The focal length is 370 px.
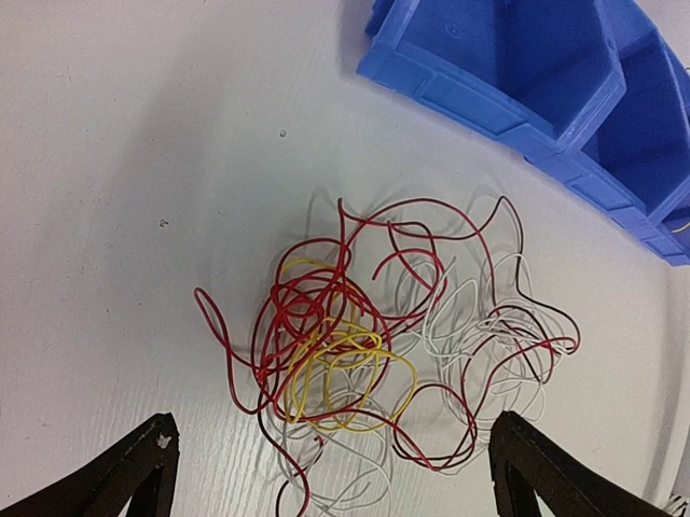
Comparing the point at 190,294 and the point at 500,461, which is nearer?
the point at 500,461

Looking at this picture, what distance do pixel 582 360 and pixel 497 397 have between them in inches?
4.57

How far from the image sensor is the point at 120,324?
0.562 feet

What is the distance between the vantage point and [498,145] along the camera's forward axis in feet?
0.892

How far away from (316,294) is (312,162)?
0.261 feet

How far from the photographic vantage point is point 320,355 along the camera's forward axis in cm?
20.3

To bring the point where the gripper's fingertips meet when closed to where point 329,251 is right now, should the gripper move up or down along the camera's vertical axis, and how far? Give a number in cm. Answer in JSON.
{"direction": "up", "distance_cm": 5.3}

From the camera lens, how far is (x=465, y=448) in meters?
0.227

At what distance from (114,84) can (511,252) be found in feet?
0.990

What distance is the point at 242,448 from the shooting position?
0.183m

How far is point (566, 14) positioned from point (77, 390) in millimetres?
430

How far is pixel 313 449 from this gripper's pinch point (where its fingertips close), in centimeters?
12.1

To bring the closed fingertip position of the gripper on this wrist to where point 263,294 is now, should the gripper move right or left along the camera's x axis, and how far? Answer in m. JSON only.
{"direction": "left", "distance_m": 0.039}

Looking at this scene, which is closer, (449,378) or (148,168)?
(148,168)

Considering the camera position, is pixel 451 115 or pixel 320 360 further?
pixel 451 115

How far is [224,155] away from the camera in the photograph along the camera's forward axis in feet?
0.661

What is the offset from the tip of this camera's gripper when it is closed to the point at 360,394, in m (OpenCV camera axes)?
(0.016, 0.031, 0.112)

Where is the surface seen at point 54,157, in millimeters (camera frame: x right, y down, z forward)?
(-165, -55, 168)

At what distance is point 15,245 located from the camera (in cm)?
15.5

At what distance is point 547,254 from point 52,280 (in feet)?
1.161

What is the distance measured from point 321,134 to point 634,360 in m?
0.418

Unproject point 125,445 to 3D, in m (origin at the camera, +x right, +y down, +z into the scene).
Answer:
(-0.051, 0.047, 0.070)

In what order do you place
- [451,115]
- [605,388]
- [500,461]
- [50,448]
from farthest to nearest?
[605,388] > [451,115] > [50,448] > [500,461]

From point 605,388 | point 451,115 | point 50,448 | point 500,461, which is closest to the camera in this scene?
point 500,461

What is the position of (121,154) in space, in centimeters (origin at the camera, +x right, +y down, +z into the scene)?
(-12.3, -5.6, 18.2)

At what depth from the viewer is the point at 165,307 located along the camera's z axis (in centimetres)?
18.1

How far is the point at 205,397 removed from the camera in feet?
0.593
